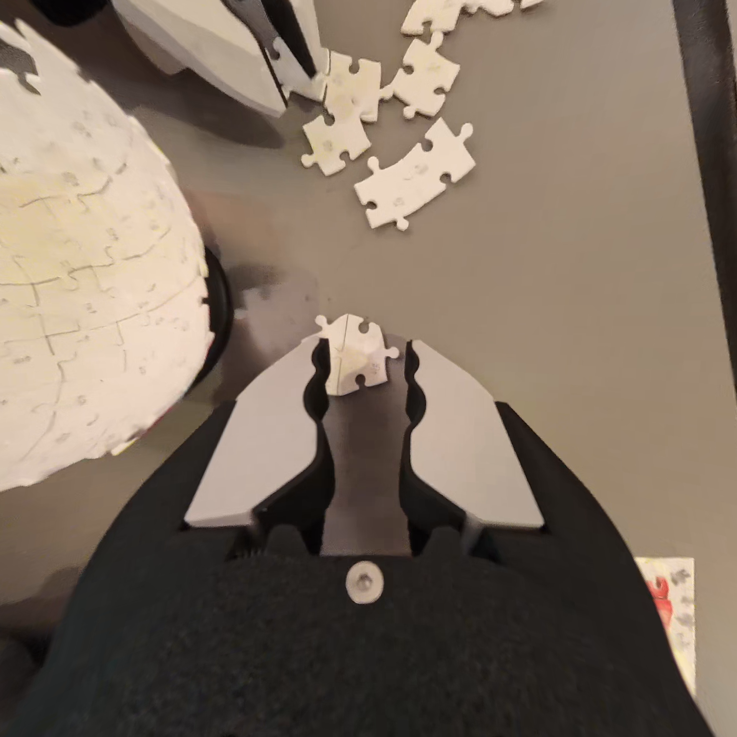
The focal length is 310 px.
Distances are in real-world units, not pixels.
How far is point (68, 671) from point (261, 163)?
18.7 cm

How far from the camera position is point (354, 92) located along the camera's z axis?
15.4 cm

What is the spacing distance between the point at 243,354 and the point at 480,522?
136 mm

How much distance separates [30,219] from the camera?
0.133 meters

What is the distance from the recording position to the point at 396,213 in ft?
0.503

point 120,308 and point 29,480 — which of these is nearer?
point 29,480

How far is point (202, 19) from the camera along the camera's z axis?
0.100 m

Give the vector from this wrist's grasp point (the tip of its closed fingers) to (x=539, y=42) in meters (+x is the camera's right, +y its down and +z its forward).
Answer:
(0.085, -0.150, 0.009)

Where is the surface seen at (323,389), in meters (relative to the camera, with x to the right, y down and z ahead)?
(-0.016, 0.007, 0.108)

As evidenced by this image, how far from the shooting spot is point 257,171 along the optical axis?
15.8 cm

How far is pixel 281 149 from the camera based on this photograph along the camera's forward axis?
0.158 m

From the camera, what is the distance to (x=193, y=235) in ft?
0.406

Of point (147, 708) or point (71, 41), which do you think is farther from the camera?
point (71, 41)

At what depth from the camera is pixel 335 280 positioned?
0.158 metres

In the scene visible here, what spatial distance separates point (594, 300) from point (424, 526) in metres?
0.145

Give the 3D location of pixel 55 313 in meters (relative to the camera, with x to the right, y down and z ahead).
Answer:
(-0.146, -0.026, 0.144)

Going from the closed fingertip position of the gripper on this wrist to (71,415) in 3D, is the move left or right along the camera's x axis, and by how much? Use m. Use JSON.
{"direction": "left", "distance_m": 0.125}

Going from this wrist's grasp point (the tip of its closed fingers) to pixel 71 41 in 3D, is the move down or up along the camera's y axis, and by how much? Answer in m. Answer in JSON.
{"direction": "up", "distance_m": 0.159}

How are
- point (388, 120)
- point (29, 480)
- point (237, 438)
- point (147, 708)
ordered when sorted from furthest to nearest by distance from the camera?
point (388, 120)
point (29, 480)
point (237, 438)
point (147, 708)

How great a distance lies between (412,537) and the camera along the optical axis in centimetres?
15.7

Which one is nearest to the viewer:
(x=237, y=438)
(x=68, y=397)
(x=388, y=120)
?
(x=237, y=438)

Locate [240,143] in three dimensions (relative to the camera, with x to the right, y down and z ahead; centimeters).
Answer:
(-6.6, -11.5, 15.8)

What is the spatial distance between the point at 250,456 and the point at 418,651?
0.051 m

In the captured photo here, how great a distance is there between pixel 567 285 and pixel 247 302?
6.36 inches

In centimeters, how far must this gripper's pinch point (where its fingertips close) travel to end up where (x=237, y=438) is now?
7.7

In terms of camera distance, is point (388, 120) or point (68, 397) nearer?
point (68, 397)

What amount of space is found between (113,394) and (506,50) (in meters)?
0.249
